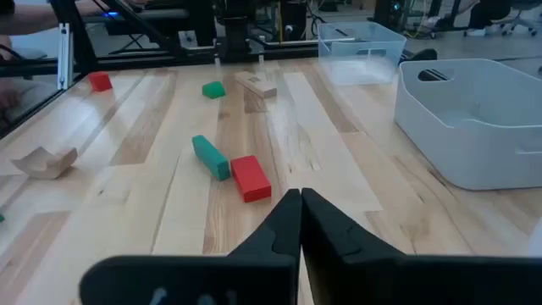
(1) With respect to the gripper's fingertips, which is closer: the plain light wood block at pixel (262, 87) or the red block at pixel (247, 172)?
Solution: The red block
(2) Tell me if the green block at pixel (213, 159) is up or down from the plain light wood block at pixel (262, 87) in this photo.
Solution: Down
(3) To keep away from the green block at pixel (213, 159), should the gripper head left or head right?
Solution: Right
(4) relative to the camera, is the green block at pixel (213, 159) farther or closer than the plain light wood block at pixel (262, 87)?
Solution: Closer
